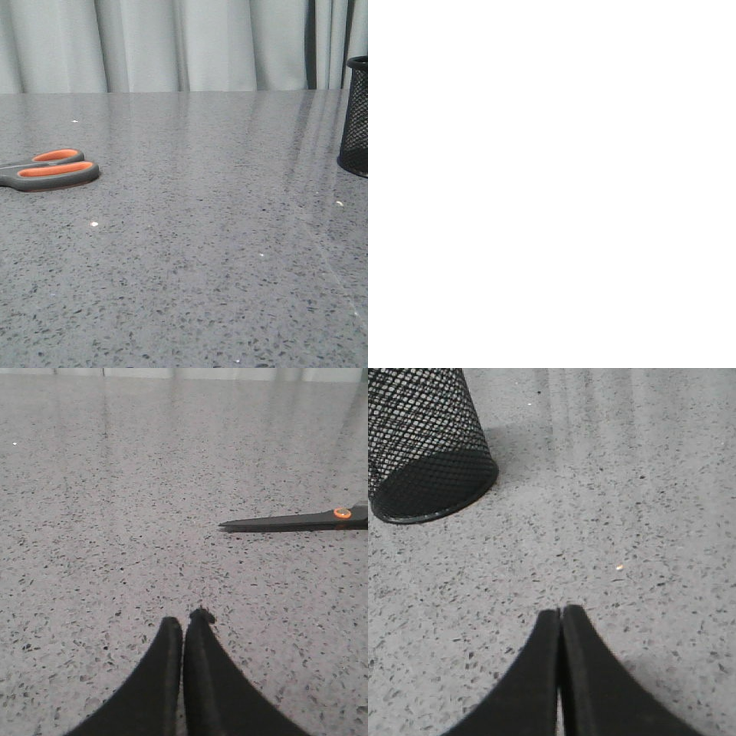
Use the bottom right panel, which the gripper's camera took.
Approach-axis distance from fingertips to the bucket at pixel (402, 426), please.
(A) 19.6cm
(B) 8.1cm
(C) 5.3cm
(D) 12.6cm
D

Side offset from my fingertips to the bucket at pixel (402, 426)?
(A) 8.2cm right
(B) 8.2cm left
B

